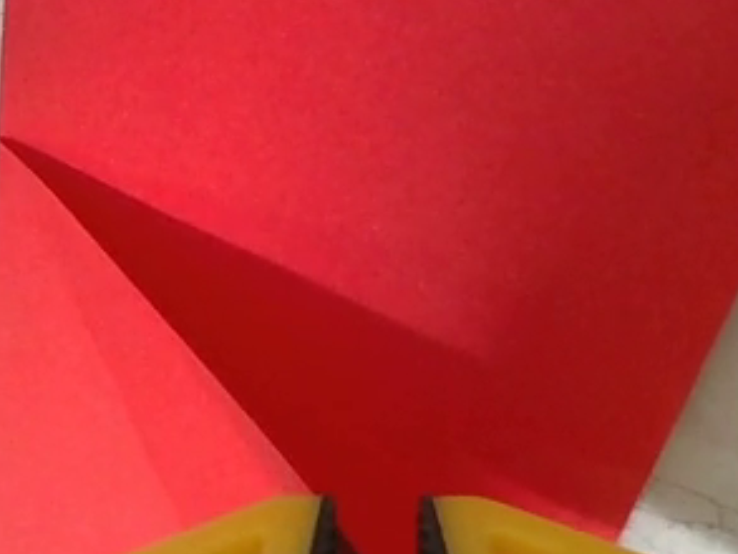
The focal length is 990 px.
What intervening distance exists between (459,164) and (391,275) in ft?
0.052

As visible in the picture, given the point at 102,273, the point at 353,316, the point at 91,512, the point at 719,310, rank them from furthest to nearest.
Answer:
1. the point at 91,512
2. the point at 102,273
3. the point at 353,316
4. the point at 719,310

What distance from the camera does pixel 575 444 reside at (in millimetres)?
103

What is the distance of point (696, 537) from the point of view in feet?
0.331

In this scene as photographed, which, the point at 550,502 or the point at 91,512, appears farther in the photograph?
the point at 91,512

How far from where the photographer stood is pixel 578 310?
0.320 ft

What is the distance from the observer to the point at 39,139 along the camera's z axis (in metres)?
0.132

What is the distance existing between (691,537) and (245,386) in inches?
2.16

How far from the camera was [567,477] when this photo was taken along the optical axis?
0.345ft

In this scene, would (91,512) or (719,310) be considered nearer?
(719,310)

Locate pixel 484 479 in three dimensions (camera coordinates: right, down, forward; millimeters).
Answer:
(13, 22, 111)

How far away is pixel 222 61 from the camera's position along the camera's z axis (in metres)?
0.110

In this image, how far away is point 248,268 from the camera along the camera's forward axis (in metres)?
0.119

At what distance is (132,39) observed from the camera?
116mm

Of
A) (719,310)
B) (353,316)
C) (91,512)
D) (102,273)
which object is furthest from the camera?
(91,512)

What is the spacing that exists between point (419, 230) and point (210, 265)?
31 mm

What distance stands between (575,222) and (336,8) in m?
0.032

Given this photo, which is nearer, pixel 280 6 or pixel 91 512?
pixel 280 6

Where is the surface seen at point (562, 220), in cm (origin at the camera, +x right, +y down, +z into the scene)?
(1.9, -0.6, 9.5)

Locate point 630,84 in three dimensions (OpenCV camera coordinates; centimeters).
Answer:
(2.3, -1.7, 8.7)

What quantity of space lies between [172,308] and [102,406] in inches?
1.01

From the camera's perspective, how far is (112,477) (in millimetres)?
149
